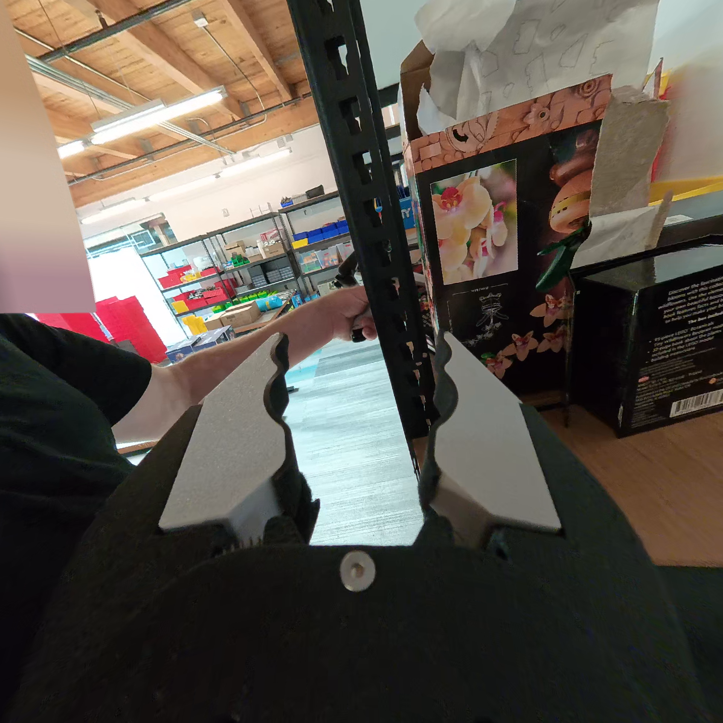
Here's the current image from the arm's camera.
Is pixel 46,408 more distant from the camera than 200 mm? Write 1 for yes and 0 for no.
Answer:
1
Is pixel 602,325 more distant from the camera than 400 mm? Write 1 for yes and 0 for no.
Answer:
0
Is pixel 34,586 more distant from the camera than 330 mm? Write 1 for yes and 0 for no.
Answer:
0
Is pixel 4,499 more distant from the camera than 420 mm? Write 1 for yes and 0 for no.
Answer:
0
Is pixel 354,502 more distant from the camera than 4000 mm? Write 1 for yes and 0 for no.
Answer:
0
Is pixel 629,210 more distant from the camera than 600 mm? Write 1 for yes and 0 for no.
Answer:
0
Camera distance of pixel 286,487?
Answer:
72 mm from the camera.
